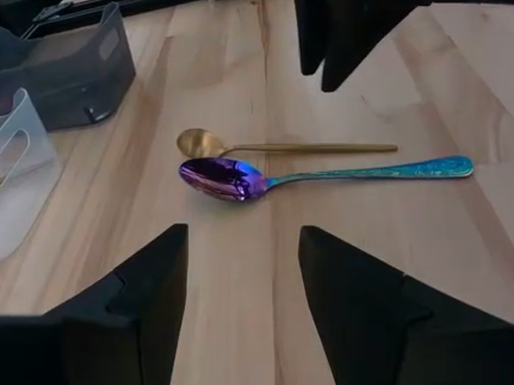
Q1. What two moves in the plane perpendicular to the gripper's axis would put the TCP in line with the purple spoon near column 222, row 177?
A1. 0.6 centimetres to the left / 4.0 centimetres down

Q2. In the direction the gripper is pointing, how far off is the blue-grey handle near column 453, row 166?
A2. About 15.9 centimetres

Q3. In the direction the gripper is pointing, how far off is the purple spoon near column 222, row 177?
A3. About 17.2 centimetres

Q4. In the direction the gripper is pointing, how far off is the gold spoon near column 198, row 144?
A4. About 22.3 centimetres

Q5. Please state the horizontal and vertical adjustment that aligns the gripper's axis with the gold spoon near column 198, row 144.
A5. 2.6 centimetres to the left / 2.9 centimetres down

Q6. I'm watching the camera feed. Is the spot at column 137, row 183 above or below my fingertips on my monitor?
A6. Above

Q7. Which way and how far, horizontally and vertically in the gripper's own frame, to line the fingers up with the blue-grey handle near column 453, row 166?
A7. 15.5 centimetres to the right / 2.7 centimetres down

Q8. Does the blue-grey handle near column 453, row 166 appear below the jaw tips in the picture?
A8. No

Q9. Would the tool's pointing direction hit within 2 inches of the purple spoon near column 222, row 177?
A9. Yes

